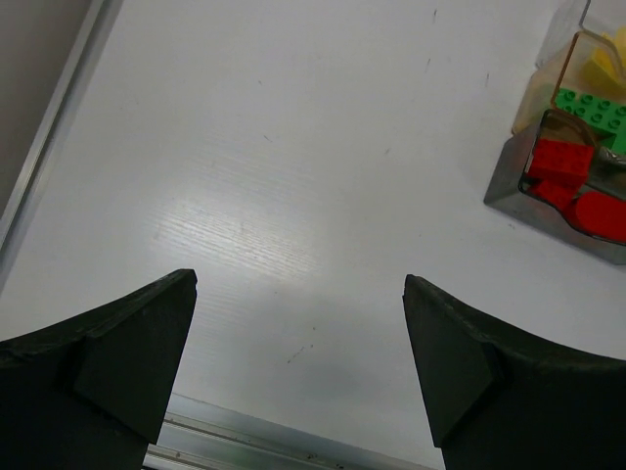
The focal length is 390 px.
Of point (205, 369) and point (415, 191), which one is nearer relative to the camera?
point (205, 369)

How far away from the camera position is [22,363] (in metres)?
0.062

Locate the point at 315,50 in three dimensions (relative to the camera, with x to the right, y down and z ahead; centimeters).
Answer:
(0.2, -18.8, 38.2)

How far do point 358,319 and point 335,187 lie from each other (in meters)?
0.126

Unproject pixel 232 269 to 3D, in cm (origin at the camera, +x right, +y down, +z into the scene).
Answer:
(-7.4, 2.8, 35.0)

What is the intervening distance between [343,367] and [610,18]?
0.470 metres

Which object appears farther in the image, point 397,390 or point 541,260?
point 541,260

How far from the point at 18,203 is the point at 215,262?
0.609 feet

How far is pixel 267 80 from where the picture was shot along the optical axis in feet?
1.227

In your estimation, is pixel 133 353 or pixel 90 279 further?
pixel 90 279

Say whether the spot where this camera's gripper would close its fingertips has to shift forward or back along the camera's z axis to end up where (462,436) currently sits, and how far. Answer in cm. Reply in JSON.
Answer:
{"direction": "back", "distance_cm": 5.9}

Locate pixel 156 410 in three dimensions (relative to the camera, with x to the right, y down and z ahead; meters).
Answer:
(-0.047, 0.052, 0.115)

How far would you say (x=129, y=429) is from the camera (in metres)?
0.098

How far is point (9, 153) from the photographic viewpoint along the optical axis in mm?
353

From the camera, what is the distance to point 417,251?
14.45 inches

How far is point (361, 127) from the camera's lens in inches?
14.82

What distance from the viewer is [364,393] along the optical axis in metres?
0.348

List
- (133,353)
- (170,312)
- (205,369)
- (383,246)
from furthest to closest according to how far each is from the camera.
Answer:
(383,246) → (205,369) → (170,312) → (133,353)

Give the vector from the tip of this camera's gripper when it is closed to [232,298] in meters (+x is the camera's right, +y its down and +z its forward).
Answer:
(-0.067, 0.037, 0.198)

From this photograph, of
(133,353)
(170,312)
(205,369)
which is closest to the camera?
(133,353)

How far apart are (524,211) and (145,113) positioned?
0.365 metres

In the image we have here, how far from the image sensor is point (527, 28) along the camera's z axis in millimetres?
406

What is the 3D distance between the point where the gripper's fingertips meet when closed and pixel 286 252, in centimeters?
20.8

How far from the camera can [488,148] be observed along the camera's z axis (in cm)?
38.6

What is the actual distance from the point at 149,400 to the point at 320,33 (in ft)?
1.239

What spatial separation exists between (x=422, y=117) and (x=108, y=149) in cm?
30.3

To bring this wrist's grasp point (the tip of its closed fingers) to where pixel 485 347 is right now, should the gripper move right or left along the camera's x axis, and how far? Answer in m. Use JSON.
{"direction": "right", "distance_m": 0.042}
